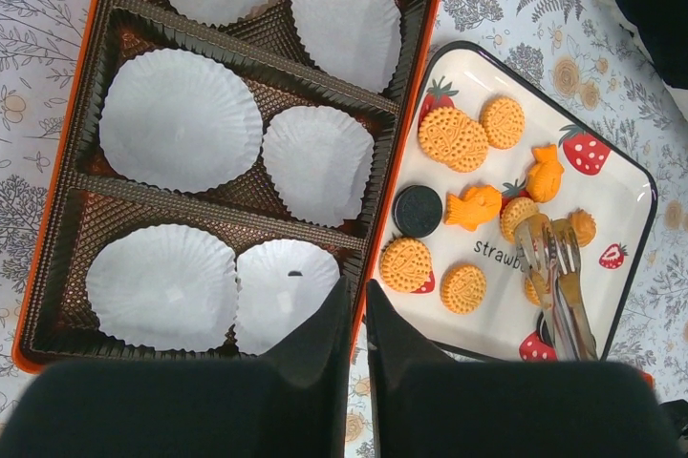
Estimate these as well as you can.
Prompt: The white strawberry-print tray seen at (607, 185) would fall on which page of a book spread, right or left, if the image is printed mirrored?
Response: Left.

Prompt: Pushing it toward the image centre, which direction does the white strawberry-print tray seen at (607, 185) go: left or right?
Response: Left.

